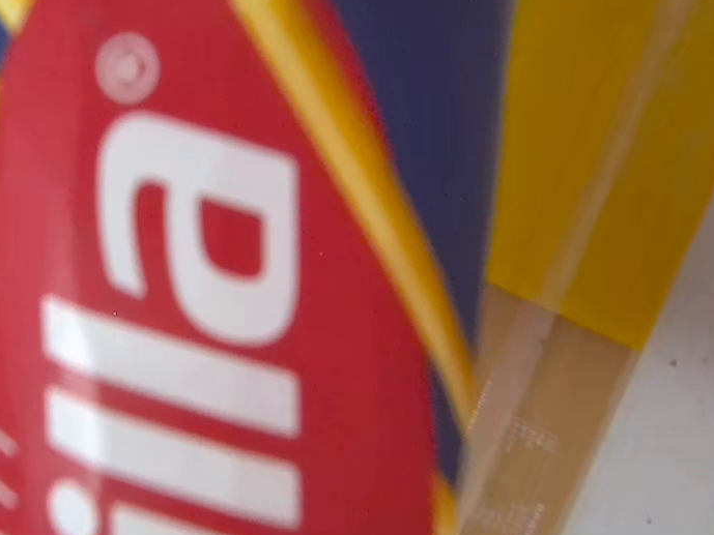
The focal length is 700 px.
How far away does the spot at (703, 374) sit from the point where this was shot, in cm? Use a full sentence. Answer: Judging by eye, the spot at (703, 374) is 26.7 cm from the camera.
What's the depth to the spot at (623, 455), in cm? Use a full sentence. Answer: The spot at (623, 455) lies at roughly 26.6 cm from the camera.
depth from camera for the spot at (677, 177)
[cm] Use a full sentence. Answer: Looking through the camera, the spot at (677, 177) is about 24.8 cm away.
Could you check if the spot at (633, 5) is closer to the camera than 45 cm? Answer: yes
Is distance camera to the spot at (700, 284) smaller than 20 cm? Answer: no
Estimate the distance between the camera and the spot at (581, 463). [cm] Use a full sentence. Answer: Relative to the camera, the spot at (581, 463) sits at a depth of 25.0 cm.
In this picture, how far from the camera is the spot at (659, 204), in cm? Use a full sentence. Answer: The camera sees the spot at (659, 204) at a depth of 24.7 cm.
